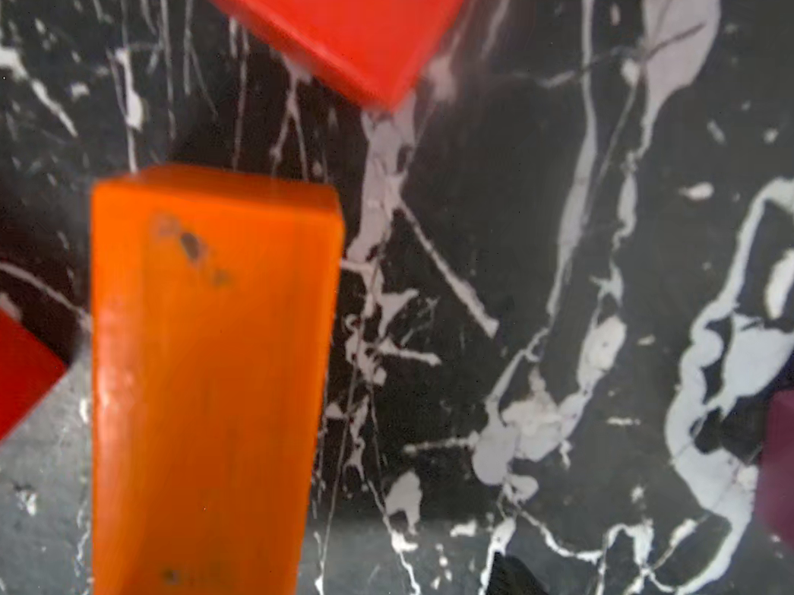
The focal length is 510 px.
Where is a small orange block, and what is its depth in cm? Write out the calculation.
Position in the image: (216, 251)
Edges: (93, 387), (322, 398)
Apparent span = sqrt((322 - 93)^2 + (398 - 387)^2) = 229 px
Physical span ≈ 2.9 cm
Distance = focal length * physical span / apparent span = 510 * 2.9 / 229 = 6.5 cm
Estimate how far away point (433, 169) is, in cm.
8.9
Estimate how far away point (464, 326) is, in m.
0.097
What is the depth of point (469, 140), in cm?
8.8
